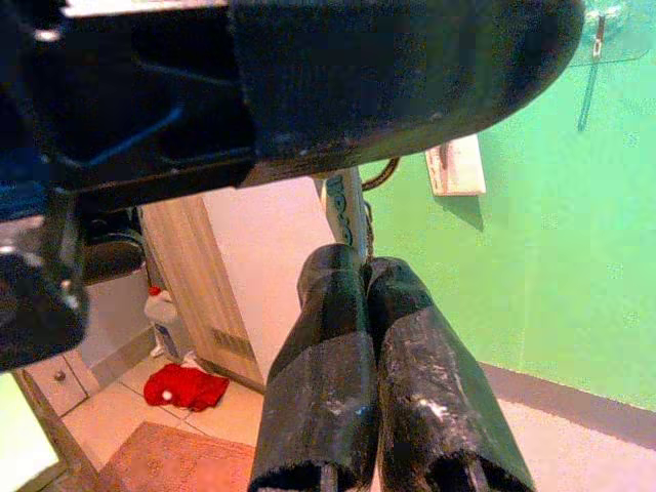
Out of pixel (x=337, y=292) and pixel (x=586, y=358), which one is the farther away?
pixel (x=586, y=358)

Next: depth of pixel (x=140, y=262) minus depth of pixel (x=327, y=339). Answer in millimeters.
30

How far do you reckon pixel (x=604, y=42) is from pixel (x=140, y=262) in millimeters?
310

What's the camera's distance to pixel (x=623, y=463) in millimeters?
400

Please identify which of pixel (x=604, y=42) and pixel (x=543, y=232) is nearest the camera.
pixel (x=604, y=42)

